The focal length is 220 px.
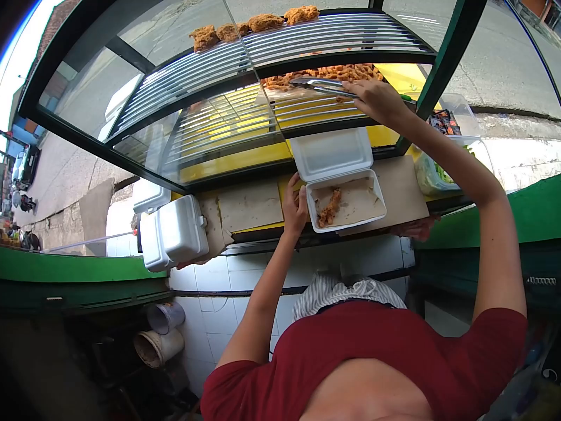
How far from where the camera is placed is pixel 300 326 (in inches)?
10.66

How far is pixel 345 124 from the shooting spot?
1.430ft

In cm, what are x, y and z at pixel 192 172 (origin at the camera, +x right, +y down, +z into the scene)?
(-27.6, -11.6, 63.0)

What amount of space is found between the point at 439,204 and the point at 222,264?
1396 millimetres

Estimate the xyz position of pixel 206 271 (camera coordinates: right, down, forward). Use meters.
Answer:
(-0.562, 0.457, 1.524)

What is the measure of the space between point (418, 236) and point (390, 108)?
59.6 centimetres

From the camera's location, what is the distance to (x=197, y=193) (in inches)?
25.38

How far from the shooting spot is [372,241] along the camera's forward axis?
1.230 m

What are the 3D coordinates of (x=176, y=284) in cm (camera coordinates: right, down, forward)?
(-89.2, 62.1, 159.5)

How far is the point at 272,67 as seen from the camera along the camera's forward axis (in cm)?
26.7

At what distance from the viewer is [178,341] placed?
141.9cm

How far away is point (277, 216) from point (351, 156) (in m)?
0.251

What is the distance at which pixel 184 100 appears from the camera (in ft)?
0.986

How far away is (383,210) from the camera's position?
1.551ft

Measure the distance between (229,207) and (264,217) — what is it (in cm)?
11.6

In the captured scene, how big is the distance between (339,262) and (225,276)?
2.692 feet

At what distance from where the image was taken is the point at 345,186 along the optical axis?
54.5 centimetres

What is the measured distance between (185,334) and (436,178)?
6.452 feet
